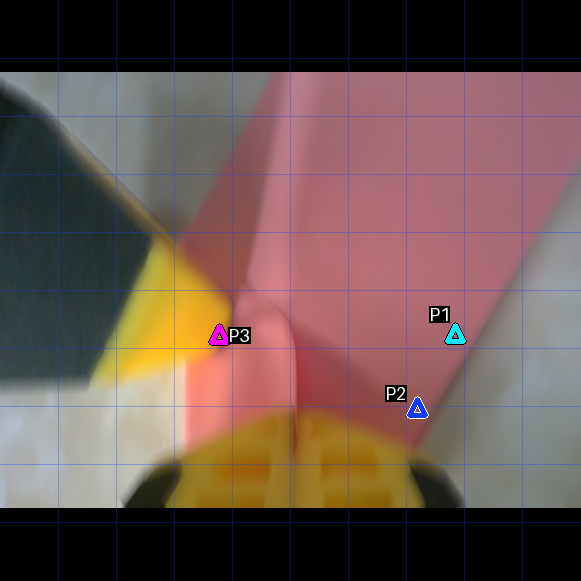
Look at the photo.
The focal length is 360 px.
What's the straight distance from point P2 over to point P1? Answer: 2.0 cm or so.
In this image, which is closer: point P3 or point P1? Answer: Point P1 is nearer.
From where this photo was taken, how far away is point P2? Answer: Approximately 8.6 cm.
